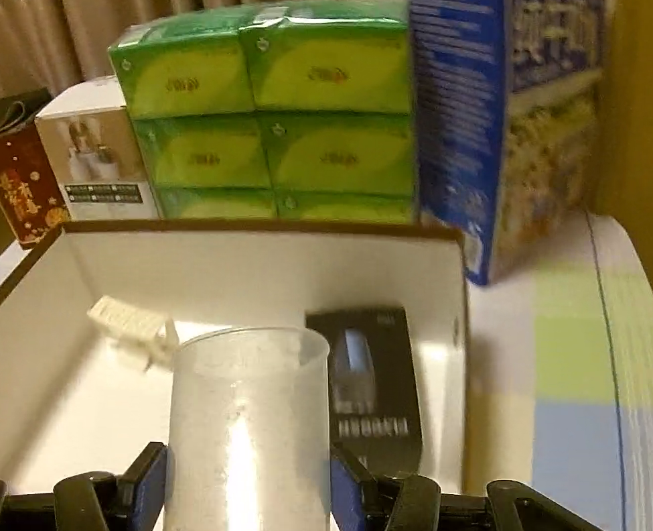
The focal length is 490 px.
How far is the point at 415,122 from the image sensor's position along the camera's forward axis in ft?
1.393

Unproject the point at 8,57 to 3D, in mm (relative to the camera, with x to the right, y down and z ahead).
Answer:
(-1104, -811, 1452)

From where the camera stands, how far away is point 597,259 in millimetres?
510

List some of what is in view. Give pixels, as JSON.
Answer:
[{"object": "clear plastic cup", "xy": [246, 445]}]

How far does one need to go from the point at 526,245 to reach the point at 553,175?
0.081 m

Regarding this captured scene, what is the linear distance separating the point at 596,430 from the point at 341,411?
0.211 metres

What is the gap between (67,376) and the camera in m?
0.410

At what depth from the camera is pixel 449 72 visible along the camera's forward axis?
1.285ft

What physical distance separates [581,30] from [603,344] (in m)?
0.298

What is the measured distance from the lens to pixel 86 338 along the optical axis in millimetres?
440

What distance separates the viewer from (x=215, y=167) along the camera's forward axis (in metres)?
0.487

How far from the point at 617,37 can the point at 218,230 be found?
0.479m

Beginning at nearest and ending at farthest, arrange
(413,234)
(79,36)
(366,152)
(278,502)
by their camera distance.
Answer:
(278,502) → (413,234) → (366,152) → (79,36)

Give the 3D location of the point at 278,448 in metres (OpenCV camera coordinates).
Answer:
(-0.011, 0.043, 0.114)

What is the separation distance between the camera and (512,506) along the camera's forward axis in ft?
0.258

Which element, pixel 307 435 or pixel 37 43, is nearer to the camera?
pixel 307 435

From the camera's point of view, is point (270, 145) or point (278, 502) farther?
point (270, 145)

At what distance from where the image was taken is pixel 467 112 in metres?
0.401
